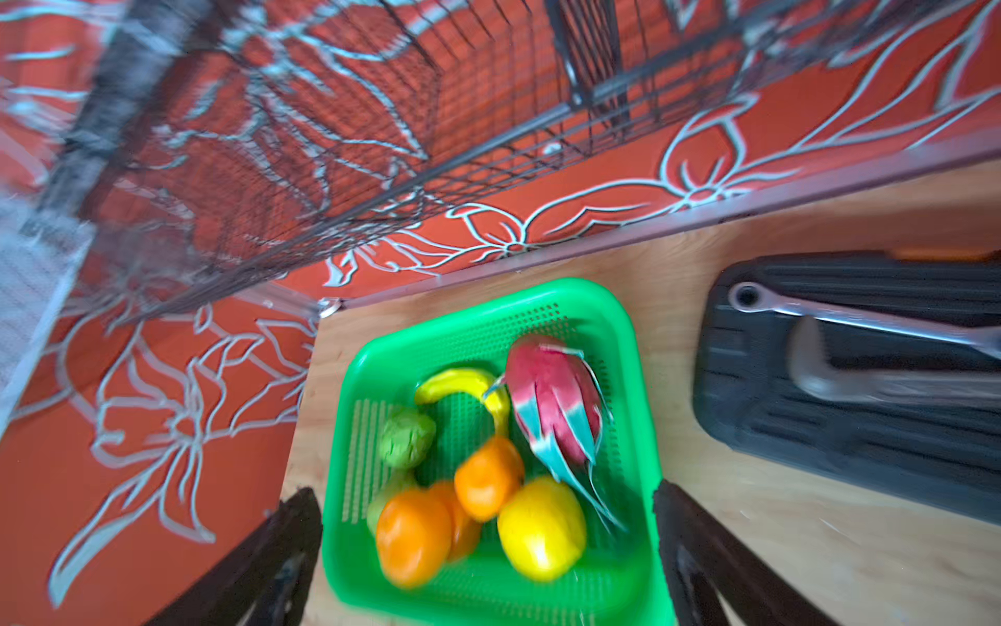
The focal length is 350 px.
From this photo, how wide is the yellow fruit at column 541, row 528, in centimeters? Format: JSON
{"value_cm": 7.5}
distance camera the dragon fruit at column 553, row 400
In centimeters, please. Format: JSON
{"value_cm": 30.8}
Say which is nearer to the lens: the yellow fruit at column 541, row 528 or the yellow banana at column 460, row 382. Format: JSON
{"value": "yellow fruit"}
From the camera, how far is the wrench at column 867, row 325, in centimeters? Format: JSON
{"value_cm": 22.2}
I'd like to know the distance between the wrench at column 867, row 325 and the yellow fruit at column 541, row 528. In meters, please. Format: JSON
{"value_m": 0.262}
